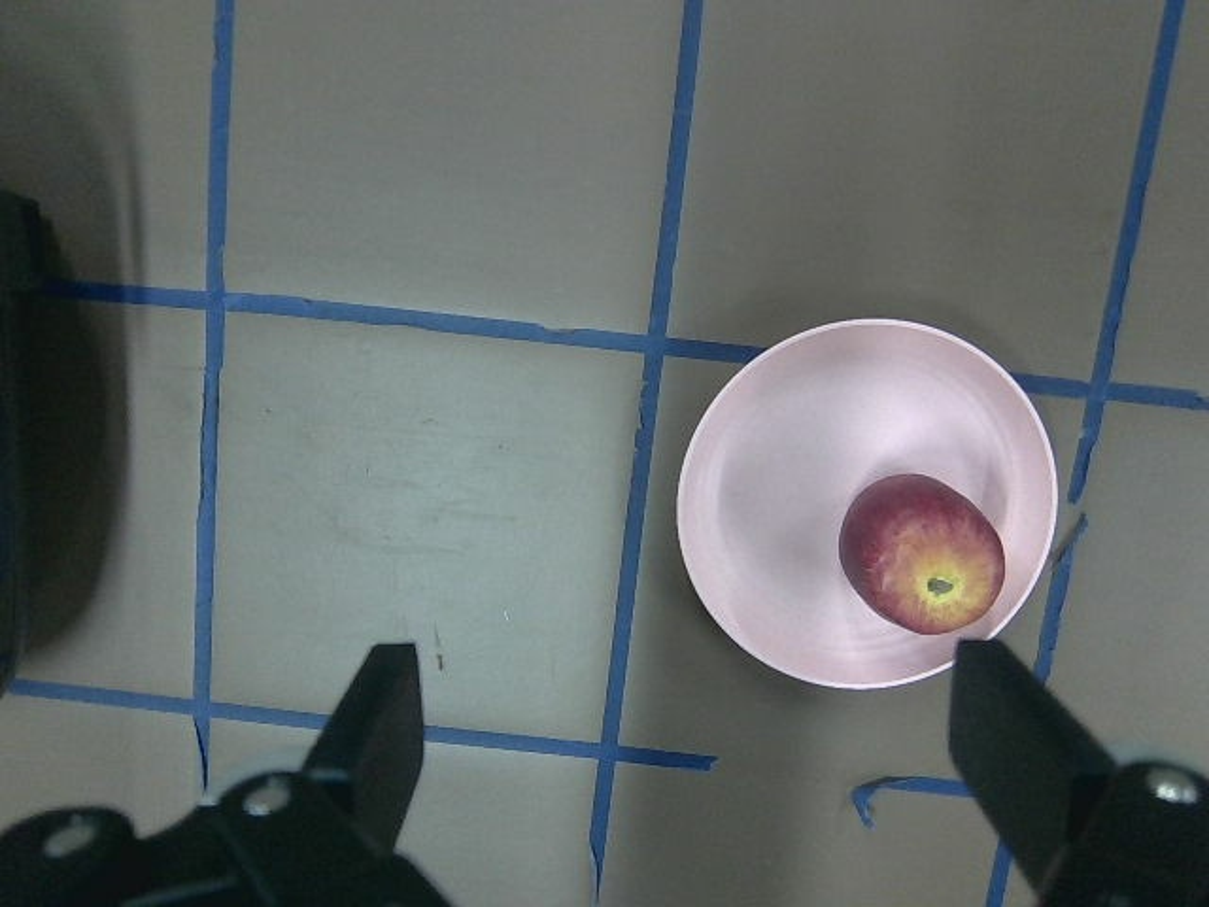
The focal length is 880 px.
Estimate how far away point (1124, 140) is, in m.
0.452
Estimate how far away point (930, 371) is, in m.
0.463
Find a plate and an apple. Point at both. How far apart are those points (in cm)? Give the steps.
Plate: at (777, 471), depth ≈ 48.0 cm
Apple: at (920, 552), depth ≈ 41.7 cm
Offset across the image ≈ 6.7 cm
Depth offset = 48.0 − 41.7 = 6.3 cm
Straight-line distance = √(offset across the image² + depth offset²) = √(6.7² + 6.3²) = 9.2 cm
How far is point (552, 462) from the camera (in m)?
0.485
